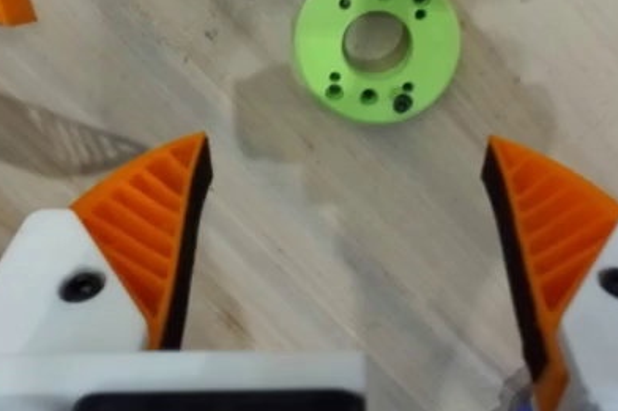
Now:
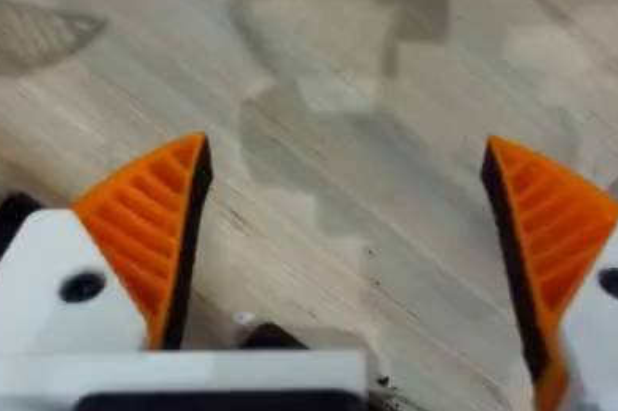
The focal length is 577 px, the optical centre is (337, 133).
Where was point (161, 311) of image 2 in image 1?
on the gripper
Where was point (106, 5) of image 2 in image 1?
[150, 136]
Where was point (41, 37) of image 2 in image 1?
[85, 150]
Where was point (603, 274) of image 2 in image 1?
on the gripper
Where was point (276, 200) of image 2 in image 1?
[268, 314]
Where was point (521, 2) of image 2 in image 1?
hidden
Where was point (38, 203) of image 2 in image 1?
hidden
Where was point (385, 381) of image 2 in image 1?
out of view
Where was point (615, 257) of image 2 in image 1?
on the gripper
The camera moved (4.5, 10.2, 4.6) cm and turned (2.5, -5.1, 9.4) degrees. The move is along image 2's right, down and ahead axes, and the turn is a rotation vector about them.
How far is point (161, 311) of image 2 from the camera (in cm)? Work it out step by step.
Match in image 1: it moves with the camera, so can't triangulate
Depth by eye ≈ 11.6 cm
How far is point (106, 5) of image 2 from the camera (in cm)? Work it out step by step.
Match in image 1: (150, 136)
Lens distortion: small
Without the rotation = (150, 136) rotated by (-2.5, 5.1, -9.4) degrees = (210, 186)
Parallax in y = 186 − 5 = 181 px
Pixels from centre = 186 − 133 = 53 px
Depth = (focal length × move down − pixels from centre × move ahead) ÷ parallax = (577 × 10.2 − 53 × 4.6) ÷ 181 = (5885.4 − 243.8) ÷ 181 = 5641.6 ÷ 181 = 31.2 cm
